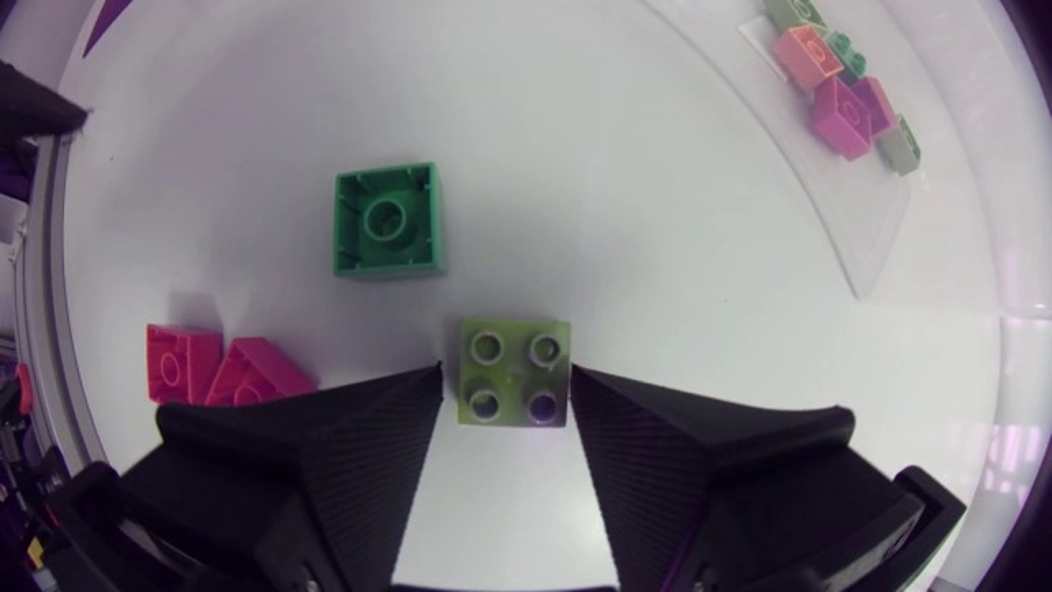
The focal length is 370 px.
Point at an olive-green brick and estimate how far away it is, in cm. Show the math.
Pixel: (513, 372)
Endpoints: (458, 370), (570, 374)
Span in pixels = √((570 - 458)² + (374 - 370)²) = 112 px
True span ≈ 3.1 cm
Depth = focal length · true span / span in pixels = 370 · 3.1 / 112 = 10.2 cm
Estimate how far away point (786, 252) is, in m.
0.130
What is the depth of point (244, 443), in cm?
4.2
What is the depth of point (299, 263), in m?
0.123
